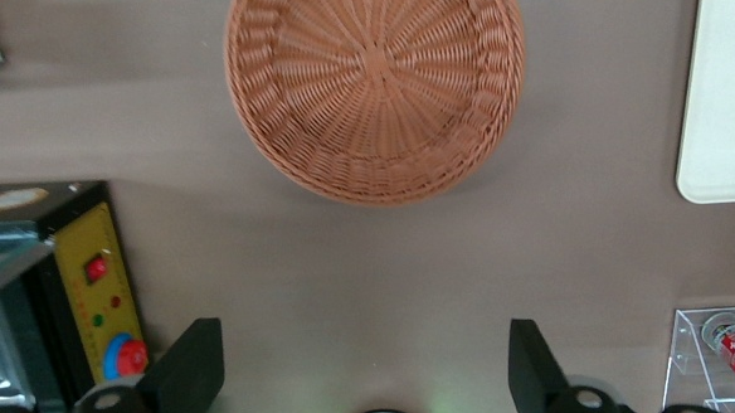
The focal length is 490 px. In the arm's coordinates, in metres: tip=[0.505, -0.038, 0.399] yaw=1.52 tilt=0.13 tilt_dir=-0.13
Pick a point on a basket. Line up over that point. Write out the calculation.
Basket: at (375, 50)
Going straight down, the gripper lands at: (396, 112)
Gap right in the image ≈ -0.020 m
Gap up in the image ≈ 0.066 m
Image right, in the arm's axes = (cos(yaw), sin(yaw)) = (cos(1.52), sin(1.52)) = (0.051, 0.999)
Image up, in the arm's axes = (-sin(yaw), cos(yaw)) = (-0.999, 0.051)
Move = gap right × image right + gap up × image up = -0.020 × (0.051, 0.999) + 0.066 × (-0.999, 0.051) = (-0.067, -0.017) m
New position = tip + move = (0.505, -0.038) + (-0.067, -0.017) = (0.438, -0.055) m
Distance to move = √((-0.067)² + (-0.017)²) = 0.069 m
Lined up to begin with (within 0.02 m)? 0.069 ≥ 0.02, so no
